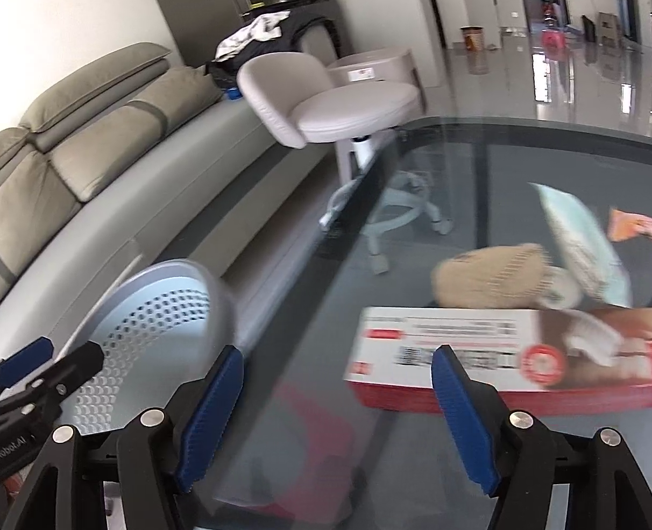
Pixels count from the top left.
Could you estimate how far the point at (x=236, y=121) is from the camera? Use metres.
0.774 metres

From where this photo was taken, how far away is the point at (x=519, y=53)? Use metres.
2.571 metres

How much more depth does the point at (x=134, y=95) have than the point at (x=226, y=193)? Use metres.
0.343 metres

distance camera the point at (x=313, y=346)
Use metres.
0.243 metres

